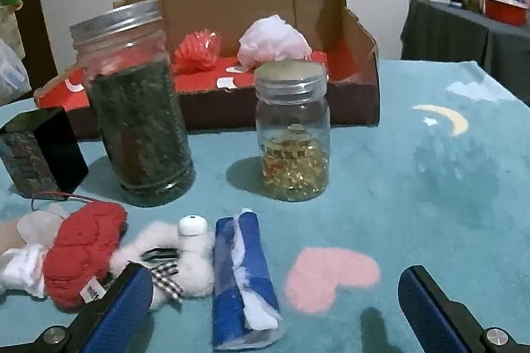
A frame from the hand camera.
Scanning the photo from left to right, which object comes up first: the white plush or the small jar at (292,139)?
the white plush
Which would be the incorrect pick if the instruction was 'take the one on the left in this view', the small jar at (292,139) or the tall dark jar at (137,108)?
the small jar
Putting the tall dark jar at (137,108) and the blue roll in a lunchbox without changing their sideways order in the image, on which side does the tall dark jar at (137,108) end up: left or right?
left
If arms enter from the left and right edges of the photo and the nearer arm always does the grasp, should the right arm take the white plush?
no
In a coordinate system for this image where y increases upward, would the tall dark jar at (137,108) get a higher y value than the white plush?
yes
